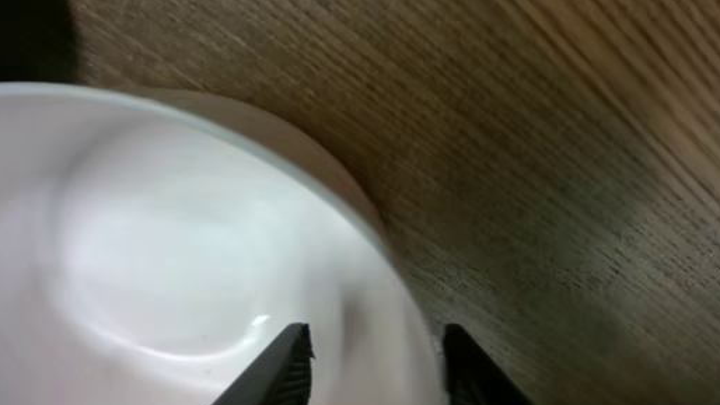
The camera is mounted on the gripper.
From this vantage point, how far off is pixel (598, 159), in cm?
About 11.1 centimetres
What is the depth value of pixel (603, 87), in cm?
About 10.3 centimetres
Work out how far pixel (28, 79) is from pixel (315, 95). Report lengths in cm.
About 6.9 centimetres
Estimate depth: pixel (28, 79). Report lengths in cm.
About 11.0 centimetres
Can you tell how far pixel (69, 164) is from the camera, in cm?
About 10.8 centimetres
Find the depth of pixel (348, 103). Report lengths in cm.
About 10.9 centimetres
